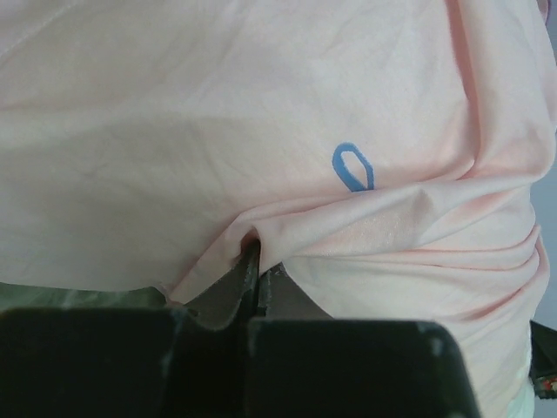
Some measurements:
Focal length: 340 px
Looking through the camera, the surface at (217, 38) is about 13.9 centimeters away.
The z-distance from the camera to the surface at (355, 73) is 15.1 centimeters.
The camera sees the surface at (117, 57) at a depth of 13.7 centimeters.
